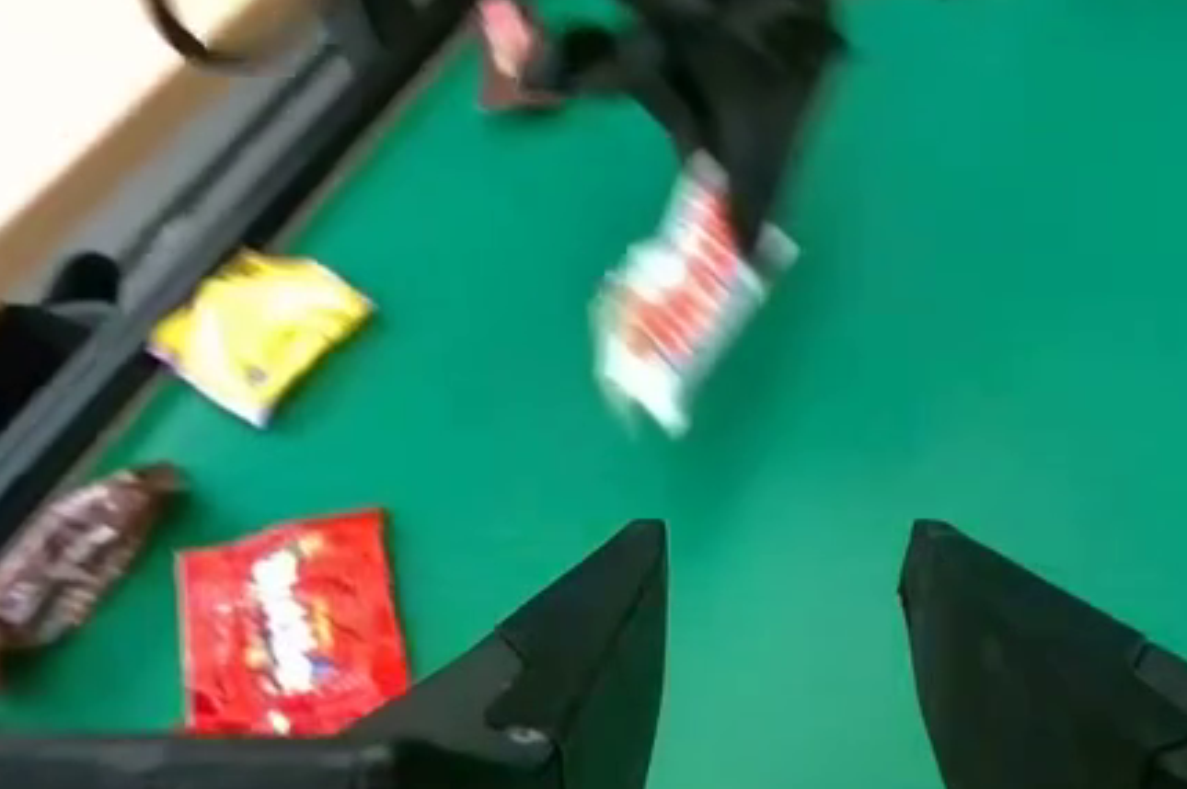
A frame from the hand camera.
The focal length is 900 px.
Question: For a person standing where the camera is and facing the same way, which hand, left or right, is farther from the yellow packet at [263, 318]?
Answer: right

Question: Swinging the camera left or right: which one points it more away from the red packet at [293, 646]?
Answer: right

